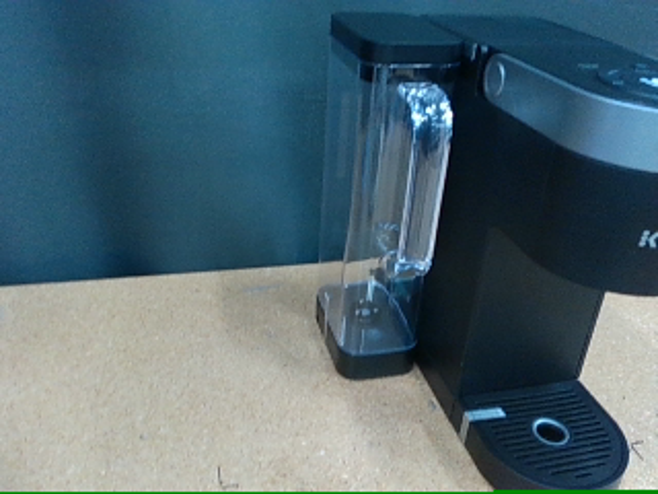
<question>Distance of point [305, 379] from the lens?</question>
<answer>Approximately 57.9 centimetres.</answer>
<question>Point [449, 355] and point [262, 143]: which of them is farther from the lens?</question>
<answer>It would be point [262, 143].</answer>
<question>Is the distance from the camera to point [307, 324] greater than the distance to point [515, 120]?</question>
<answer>yes</answer>
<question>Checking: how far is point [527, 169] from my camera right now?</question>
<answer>Somewhere near 39.8 centimetres.</answer>
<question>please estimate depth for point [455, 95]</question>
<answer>Somewhere near 47.2 centimetres.</answer>
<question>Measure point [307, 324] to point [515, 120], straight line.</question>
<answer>Just about 32.9 centimetres.</answer>
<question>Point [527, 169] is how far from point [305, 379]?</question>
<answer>Around 29.0 centimetres, point to point.</answer>
